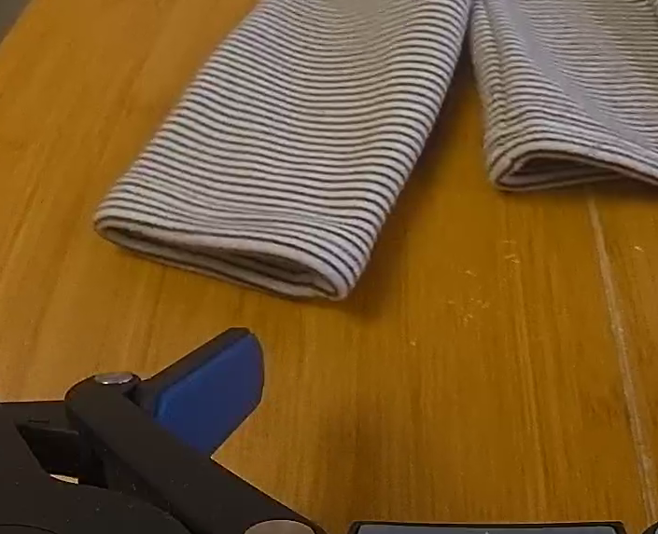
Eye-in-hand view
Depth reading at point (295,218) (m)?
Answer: 0.202m.
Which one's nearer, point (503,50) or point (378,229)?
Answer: Point (378,229).
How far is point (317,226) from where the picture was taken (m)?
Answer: 0.200m.
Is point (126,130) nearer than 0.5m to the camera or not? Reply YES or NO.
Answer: YES.
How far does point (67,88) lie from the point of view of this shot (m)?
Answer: 0.275m.
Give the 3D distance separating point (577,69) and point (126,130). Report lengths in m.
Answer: 0.176m.
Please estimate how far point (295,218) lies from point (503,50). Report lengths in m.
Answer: 0.104m.
